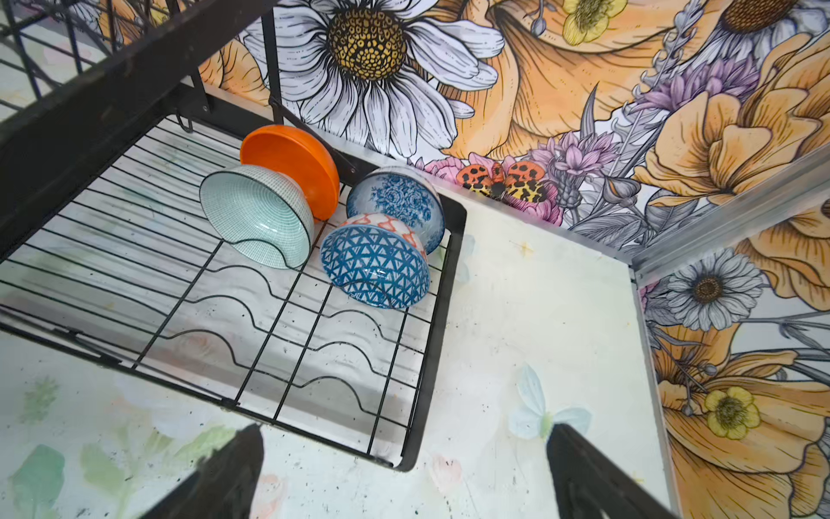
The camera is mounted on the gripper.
Which side of the image, left or right, is farther from the orange bowl at pixel 281,148? Right.
For someone facing the lens head-on, which arm, left or right, could reach the orange bowl at pixel 281,148 without crossing their body? Right.
